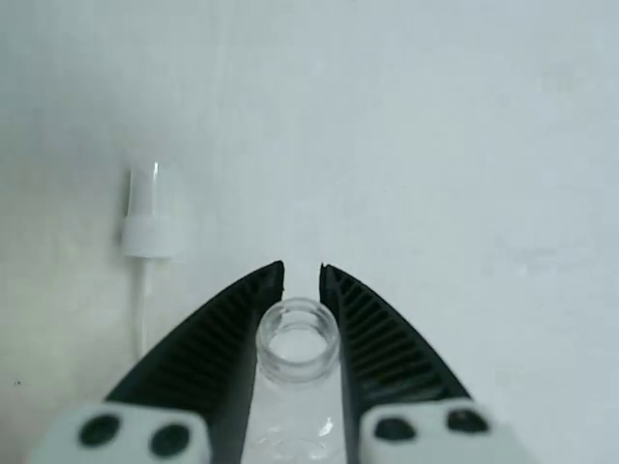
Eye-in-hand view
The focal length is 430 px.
How far is pixel (328, 211) from me, looking through this camera? Roughly is fine.

22cm.

Find the depth of pixel (476, 217). Roughly is fine.

23cm.

How do pixel (332, 136) and pixel (202, 385) compare, which is closer to the camera?

Pixel (202, 385).

What distance is pixel (296, 193) from the camera at? Roughly is fine.

22cm.

